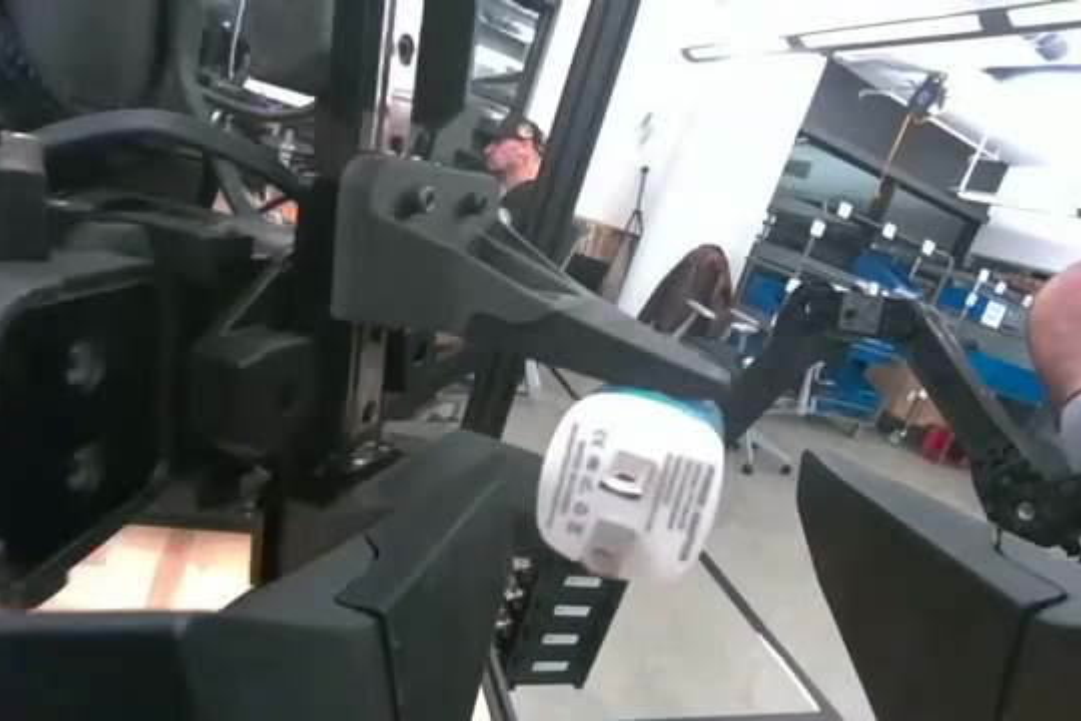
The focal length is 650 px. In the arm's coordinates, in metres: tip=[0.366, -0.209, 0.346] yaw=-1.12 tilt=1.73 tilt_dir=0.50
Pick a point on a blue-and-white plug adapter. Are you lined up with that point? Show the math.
Blue-and-white plug adapter: at (631, 471)
Spot straight below the gripper: (637, 556)
Gap right in the picture ≈ -0.004 m
Gap up in the picture ≈ 0.008 m
Picture right, in the arm's axes = (cos(yaw), sin(yaw)) = (cos(-1.12), sin(-1.12)) = (0.436, -0.900)
Picture up, in the arm's axes = (-sin(yaw), cos(yaw)) = (0.900, 0.436)
Move = gap right * picture right + gap up * picture up = -0.004 * (0.436, -0.900) + 0.008 * (0.900, 0.436) = (0.005, 0.007) m
Goal = tip + move = (0.366, -0.209) + (0.005, 0.007) = (0.371, -0.202) m
Length of the move = sqrt(0.005^2 + 0.007^2) = 0.009 m
Lined up (within 0.02 m)? 0.009 < 0.02, so yes
